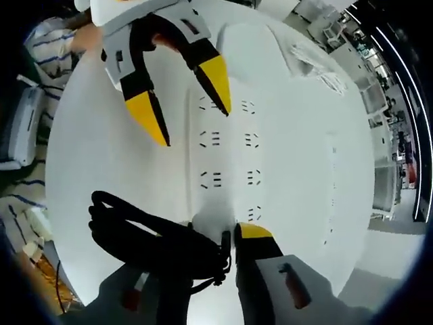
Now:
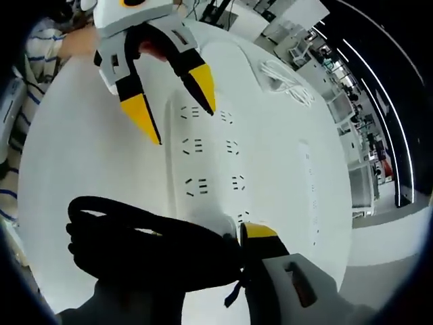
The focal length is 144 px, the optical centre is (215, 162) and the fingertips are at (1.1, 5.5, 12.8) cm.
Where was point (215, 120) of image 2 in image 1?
[235, 111]
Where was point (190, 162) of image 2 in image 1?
[206, 155]
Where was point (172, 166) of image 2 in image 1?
[190, 158]
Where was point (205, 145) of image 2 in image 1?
[222, 138]
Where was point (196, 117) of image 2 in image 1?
[215, 108]
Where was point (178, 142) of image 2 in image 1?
[196, 134]
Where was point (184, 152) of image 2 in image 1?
[201, 144]
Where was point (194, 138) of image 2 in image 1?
[212, 131]
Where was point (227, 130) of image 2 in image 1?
[248, 121]
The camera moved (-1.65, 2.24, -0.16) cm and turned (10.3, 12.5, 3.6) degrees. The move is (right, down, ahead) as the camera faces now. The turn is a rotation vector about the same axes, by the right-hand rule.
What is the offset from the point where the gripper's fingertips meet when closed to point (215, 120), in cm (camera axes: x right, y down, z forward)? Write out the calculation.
Same point in image 1: (235, 111)
Lens distortion: too large to triangulate
Estimated depth ≈ 17.9 cm
Right of the camera = (x - centre x) × depth / focal length = (215 - 215) × 17.9 / 144 = 0.0 cm
Down from the camera = (y - centre y) × depth / focal length = (120 - 162) × 17.9 / 144 = -5.2 cm
Offset = (right, down, depth) - fingertips = (0.0, -5.2, 17.9) - (1.1, 5.5, 12.8) = (-1.1, -10.7, 5.1) cm
Would the fingertips close on that exact spot? no
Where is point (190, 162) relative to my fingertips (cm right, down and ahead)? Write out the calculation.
Same point in image 1: (206, 155)
Lens distortion: small
Without the rotation = (206, 155) rotated by (-10.3, -12.5, -3.6) degrees = (174, 183)
Parallax in y = 183 - 162 = 21 px
Pixels from centre = 183 - 162 = 21 px
Depth = (focal length × move down - pixels from centre × move ahead) / parallax = (144 × 2.24 - 21 × (-0.16)) / 21 = (322.56 - (-3.36)) / 21 = 325.92 / 21 = 15.5 cm
Right of the camera = (x - centre x) × depth / focal length = (190 - 215) × 15.5 / 144 = -2.7 cm
Down from the camera = (y - centre y) × depth / focal length = (162 - 162) × 15.5 / 144 = 0.0 cm
Offset = (right, down, depth) - fingertips = (-2.7, 0.0, 15.5) - (1.1, 5.5, 12.8) = (-3.8, -5.5, 2.7) cm
Would the fingertips close on that exact spot? no
